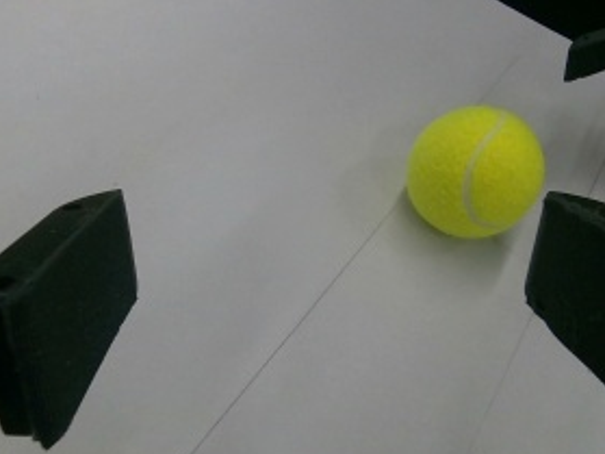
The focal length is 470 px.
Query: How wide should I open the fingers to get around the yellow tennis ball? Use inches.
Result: ~2.5 in
